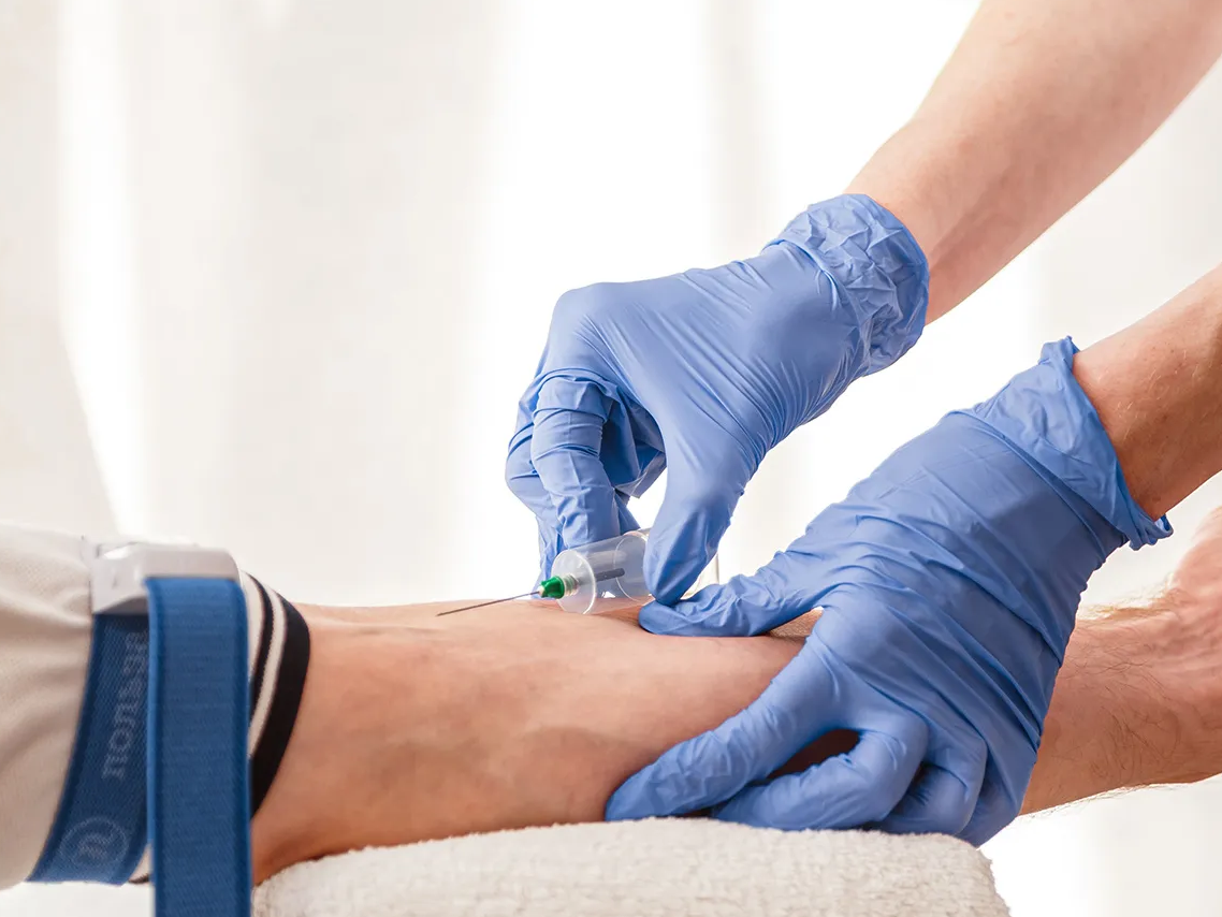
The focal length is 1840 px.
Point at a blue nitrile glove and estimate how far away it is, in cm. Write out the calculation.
Location: (915, 626)
Edge pixels: (737, 819), (1100, 425)
Span in the image = sqrt((1100 - 737)^2 + (819 - 425)^2) = 536 px
True span: about 18.5 cm
Distance = focal length * true span / span in the image = 1840 * 18.5 / 536 = 63.5 cm
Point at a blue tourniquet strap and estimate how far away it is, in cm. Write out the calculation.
Location: (106, 763)
Edge pixels: (87, 879), (128, 616)
Span in the image = sqrt((128 - 87)^2 + (879 - 616)^2) = 266 px
True span: about 7.4 cm
Distance = focal length * true span / span in the image = 1840 * 7.4 / 266 = 51.2 cm
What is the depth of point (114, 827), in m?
0.512
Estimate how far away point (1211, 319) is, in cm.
65.1
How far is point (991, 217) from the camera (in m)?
0.818
